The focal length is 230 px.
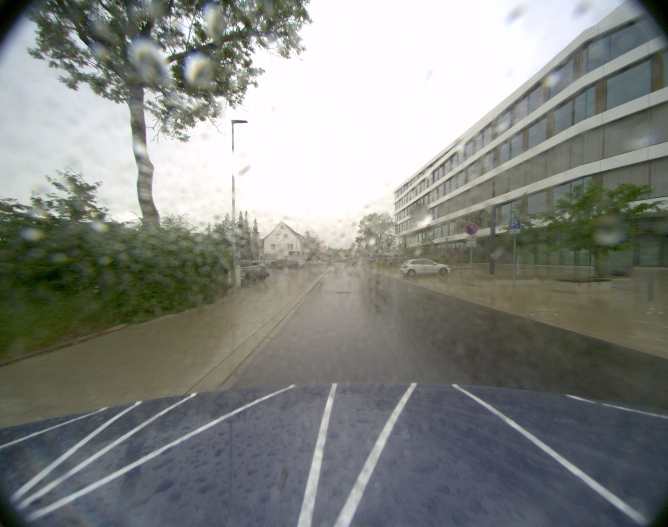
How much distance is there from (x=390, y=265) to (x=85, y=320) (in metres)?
36.7

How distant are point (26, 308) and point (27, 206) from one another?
2.53 meters

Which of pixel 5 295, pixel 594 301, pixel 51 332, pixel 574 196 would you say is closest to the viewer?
pixel 51 332

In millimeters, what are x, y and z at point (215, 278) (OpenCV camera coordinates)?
(-4667, 461, 9146)

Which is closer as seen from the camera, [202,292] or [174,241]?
[174,241]

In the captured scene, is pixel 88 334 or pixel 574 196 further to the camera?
pixel 574 196

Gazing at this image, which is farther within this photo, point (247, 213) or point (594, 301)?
point (247, 213)

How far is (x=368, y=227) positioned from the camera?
196ft

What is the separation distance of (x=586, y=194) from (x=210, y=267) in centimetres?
2022

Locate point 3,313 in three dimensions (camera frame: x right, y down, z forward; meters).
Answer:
(-7.36, 1.04, 5.20)

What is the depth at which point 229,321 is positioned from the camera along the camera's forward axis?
258 inches

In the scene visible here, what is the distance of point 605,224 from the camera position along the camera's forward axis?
12830 millimetres

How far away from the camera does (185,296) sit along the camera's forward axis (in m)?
7.22

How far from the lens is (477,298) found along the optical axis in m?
9.25

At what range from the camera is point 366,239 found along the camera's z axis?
63353 mm

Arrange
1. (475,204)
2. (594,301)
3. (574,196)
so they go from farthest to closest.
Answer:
(475,204) > (574,196) > (594,301)

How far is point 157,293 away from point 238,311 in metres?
2.30

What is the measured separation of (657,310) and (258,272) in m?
17.5

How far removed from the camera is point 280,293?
12.4 metres

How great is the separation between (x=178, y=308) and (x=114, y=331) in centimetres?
168

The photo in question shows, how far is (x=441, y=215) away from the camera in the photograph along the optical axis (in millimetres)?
51809

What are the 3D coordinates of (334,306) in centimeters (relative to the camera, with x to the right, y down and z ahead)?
(-4, 150, 879)

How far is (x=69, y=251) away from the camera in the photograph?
5.95 m
